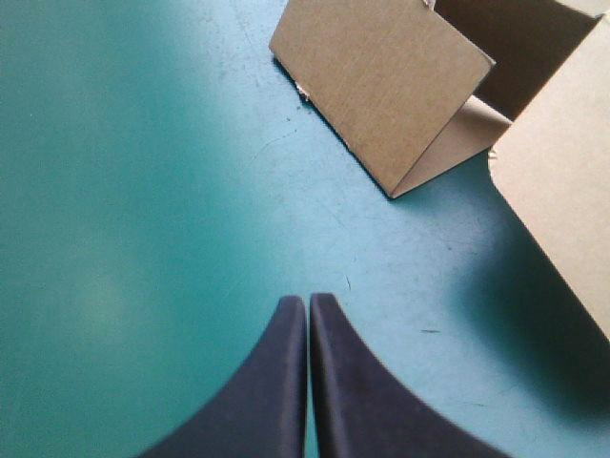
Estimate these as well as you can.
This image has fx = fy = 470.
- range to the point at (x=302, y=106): 36 cm
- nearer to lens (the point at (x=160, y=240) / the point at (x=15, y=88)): the point at (x=160, y=240)
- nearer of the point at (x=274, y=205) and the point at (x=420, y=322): the point at (x=420, y=322)
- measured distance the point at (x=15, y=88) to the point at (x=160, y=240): 22 cm
